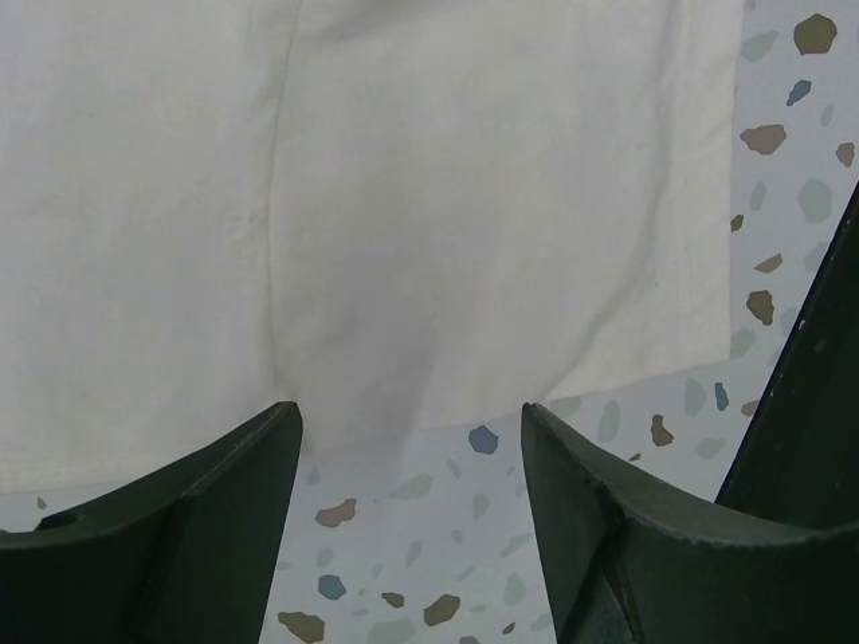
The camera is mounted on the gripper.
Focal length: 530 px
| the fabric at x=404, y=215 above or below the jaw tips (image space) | above |
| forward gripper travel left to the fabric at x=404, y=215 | 0.08 m |
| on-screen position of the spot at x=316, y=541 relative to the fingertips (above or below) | below |
